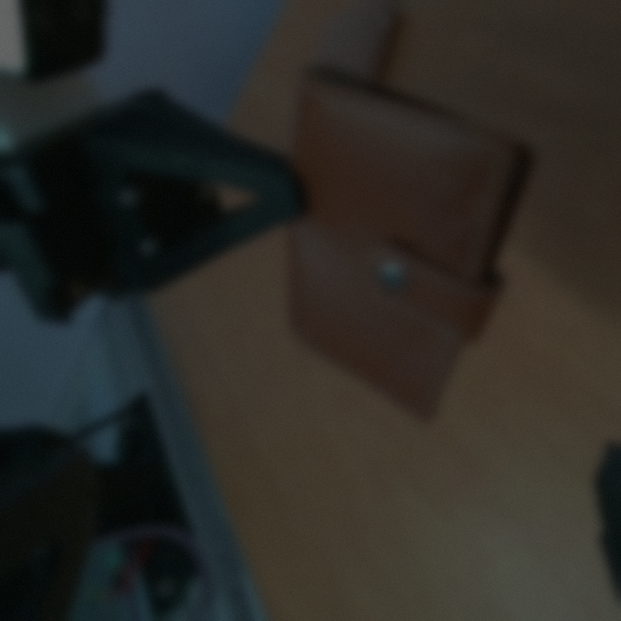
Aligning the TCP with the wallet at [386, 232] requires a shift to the right.
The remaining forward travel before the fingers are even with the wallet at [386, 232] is 88 mm.
